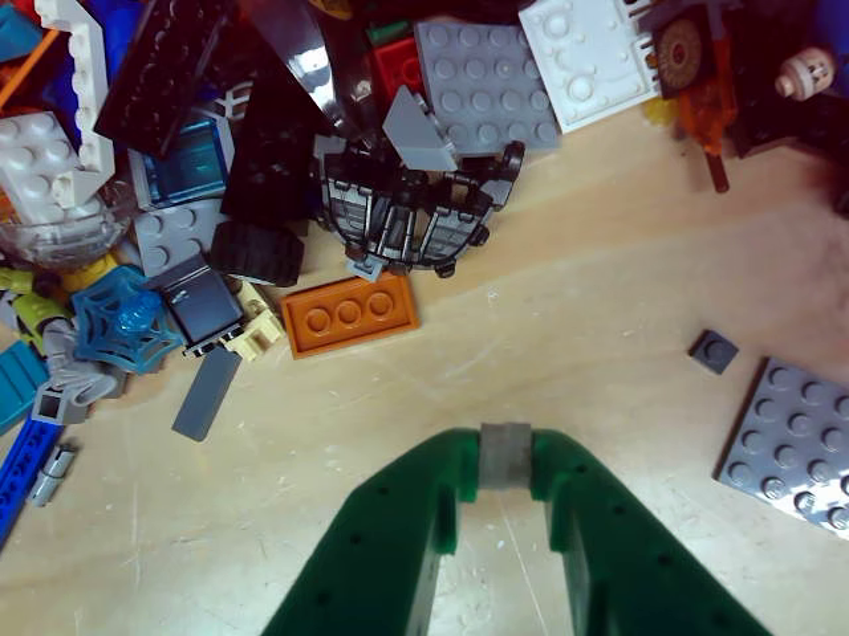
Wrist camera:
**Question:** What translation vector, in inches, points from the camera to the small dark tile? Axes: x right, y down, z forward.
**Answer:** (3.5, 0.3, 5.5)

